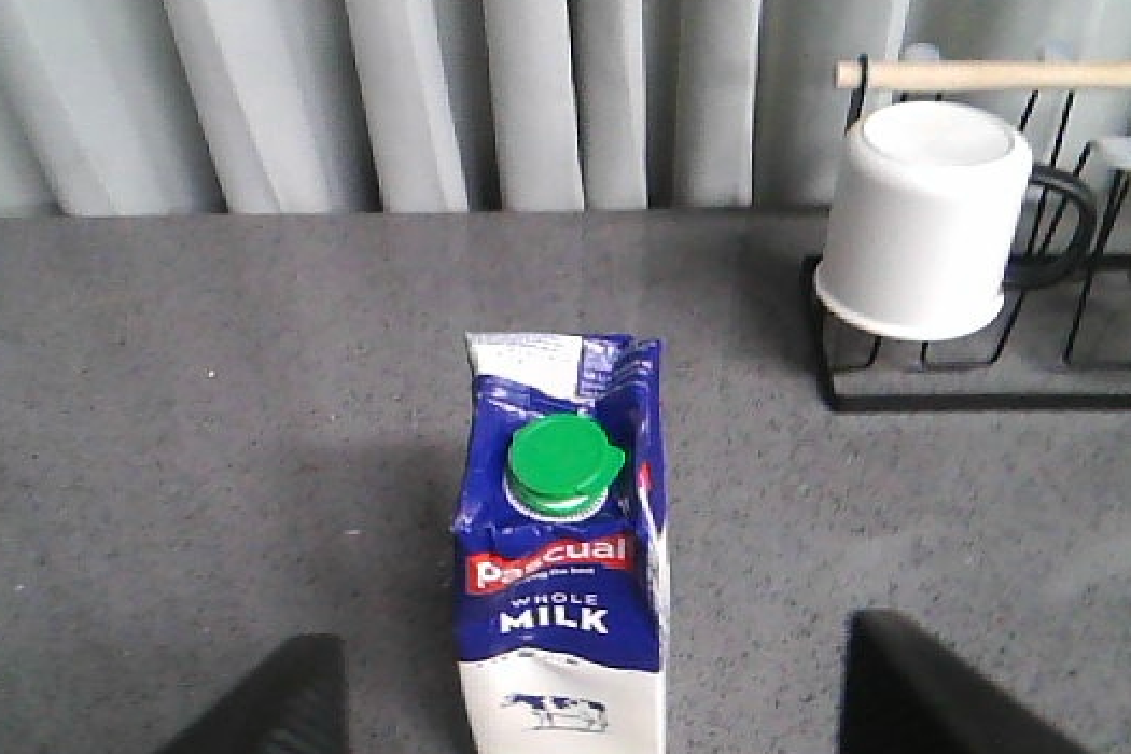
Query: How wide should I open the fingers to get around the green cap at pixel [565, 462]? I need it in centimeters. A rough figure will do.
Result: 3 centimeters
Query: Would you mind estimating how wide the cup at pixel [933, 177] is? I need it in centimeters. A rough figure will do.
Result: 12 centimeters
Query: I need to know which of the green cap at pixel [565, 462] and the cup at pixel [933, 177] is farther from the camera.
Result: The cup
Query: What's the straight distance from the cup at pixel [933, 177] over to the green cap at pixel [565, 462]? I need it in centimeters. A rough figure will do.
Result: 26 centimeters
